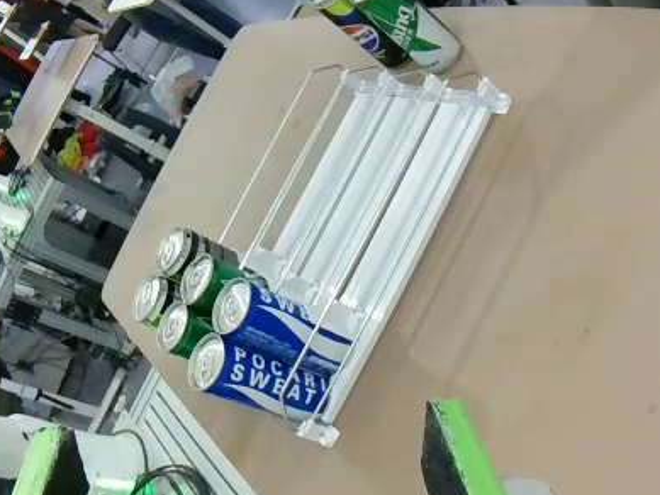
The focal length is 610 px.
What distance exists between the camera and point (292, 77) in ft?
2.982

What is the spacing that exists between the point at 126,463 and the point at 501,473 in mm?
780

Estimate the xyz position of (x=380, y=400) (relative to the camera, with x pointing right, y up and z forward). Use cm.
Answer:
(4.8, -13.9, 55.0)

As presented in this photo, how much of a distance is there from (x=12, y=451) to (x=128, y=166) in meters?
3.263

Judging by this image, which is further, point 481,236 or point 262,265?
point 262,265

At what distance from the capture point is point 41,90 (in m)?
2.783

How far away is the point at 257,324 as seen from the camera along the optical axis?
51.6cm

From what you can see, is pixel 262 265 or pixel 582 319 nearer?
pixel 582 319

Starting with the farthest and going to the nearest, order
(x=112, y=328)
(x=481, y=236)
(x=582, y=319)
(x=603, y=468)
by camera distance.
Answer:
1. (x=112, y=328)
2. (x=481, y=236)
3. (x=582, y=319)
4. (x=603, y=468)

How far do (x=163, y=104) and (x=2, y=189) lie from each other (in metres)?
0.991

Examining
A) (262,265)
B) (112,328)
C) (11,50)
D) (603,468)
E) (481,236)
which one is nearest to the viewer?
(603,468)

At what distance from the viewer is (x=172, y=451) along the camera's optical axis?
0.994 m

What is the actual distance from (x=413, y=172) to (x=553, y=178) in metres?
0.163

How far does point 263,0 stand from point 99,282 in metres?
1.944

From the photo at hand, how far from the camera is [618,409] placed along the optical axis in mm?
395

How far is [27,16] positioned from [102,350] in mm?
2154

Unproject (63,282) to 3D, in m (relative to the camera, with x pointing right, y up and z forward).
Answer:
(-1.308, -0.167, 2.841)

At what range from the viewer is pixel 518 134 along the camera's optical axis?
0.559 meters

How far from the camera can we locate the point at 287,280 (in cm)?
64.4

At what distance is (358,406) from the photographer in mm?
566

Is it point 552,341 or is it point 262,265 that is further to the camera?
point 262,265

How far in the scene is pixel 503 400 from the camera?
0.464 m

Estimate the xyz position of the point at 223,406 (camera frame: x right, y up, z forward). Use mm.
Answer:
(-126, -189, 711)
